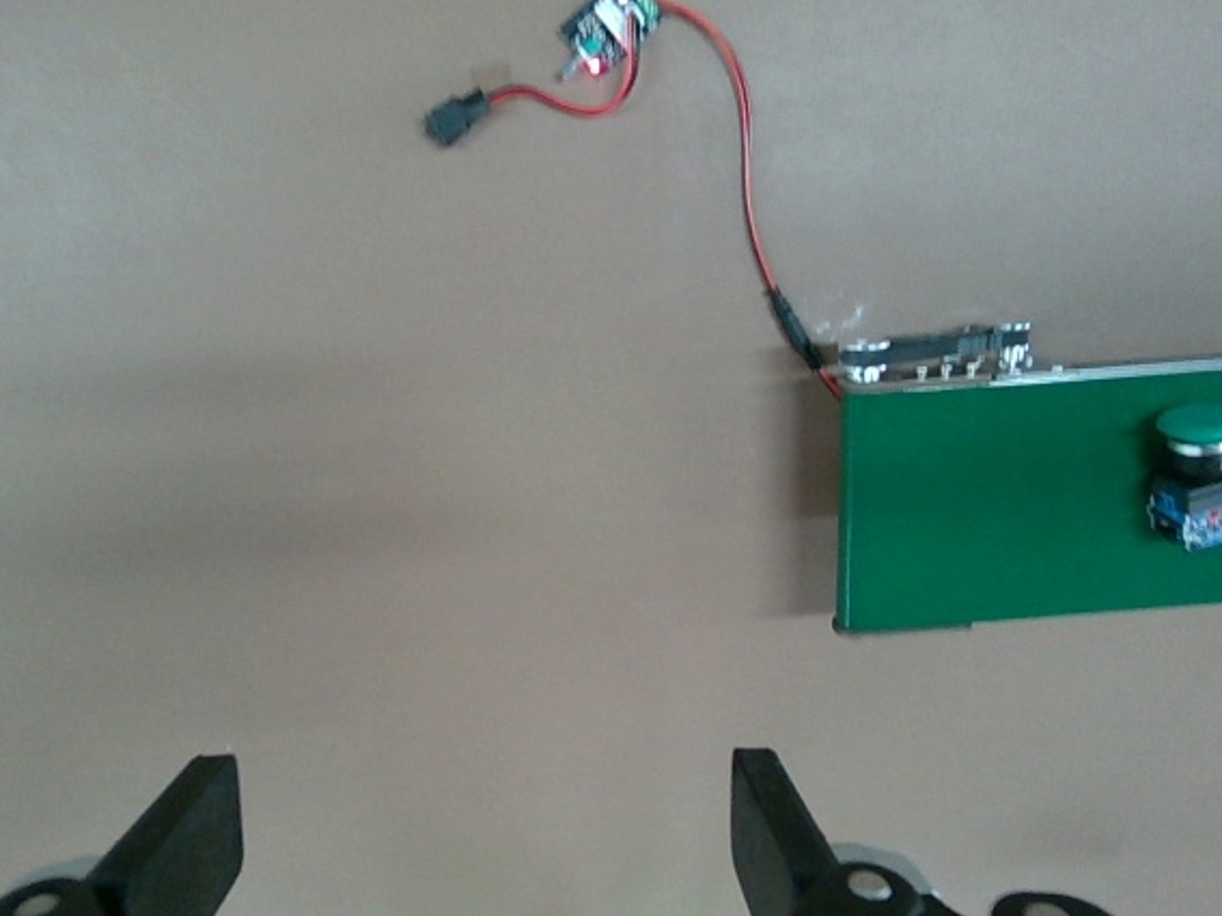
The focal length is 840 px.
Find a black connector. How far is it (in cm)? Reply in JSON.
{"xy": [453, 117], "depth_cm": 47.9}
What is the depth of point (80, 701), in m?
0.589
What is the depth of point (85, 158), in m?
0.492
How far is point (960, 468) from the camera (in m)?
0.481
